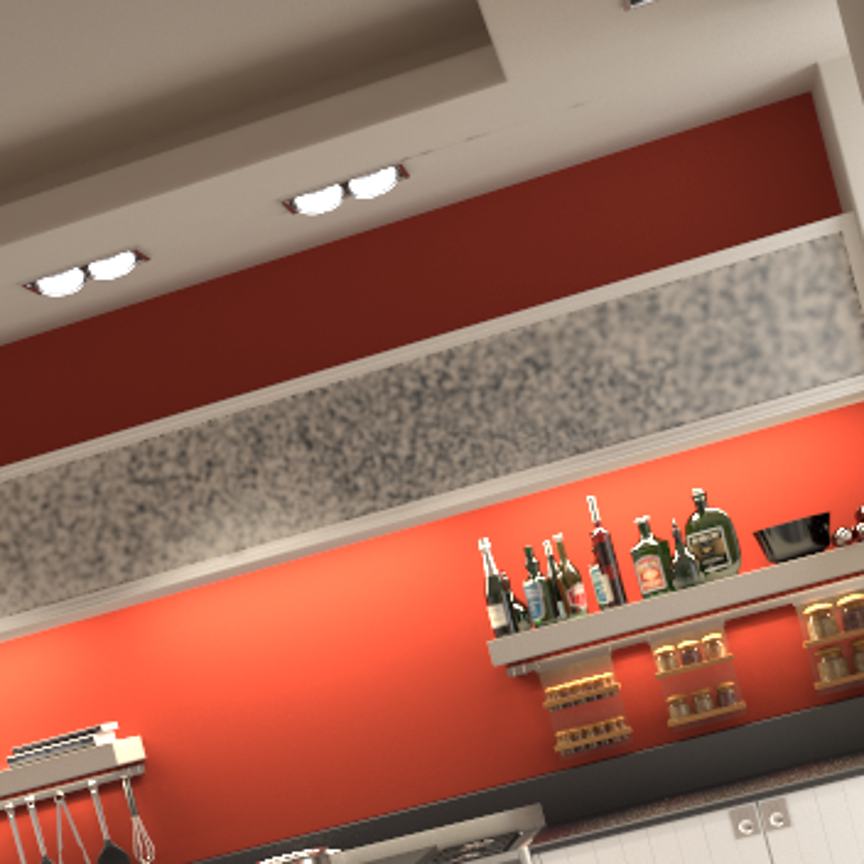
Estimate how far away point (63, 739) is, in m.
7.503
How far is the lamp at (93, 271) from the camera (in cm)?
642.3
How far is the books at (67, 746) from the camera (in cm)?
750.0
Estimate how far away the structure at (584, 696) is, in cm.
721.9
